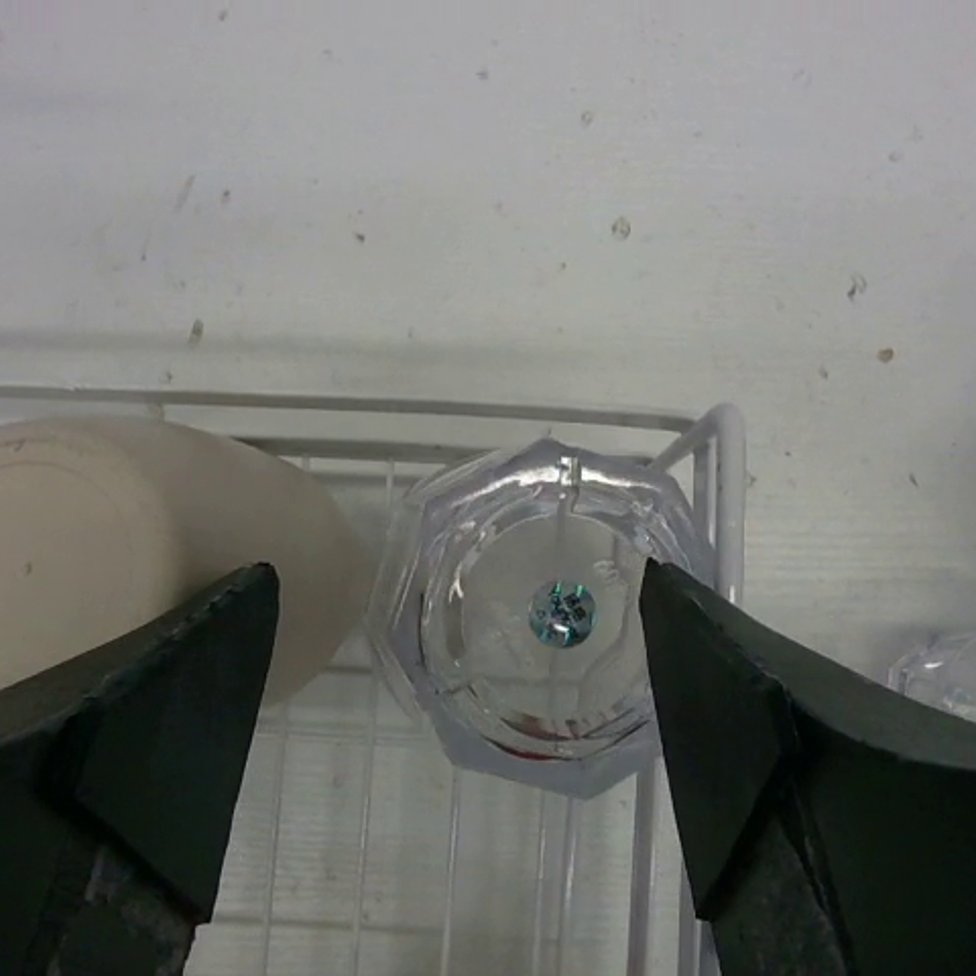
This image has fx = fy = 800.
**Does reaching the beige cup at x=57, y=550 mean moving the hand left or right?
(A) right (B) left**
(B) left

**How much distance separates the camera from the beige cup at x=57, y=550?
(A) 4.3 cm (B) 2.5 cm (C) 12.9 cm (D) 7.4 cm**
(C) 12.9 cm

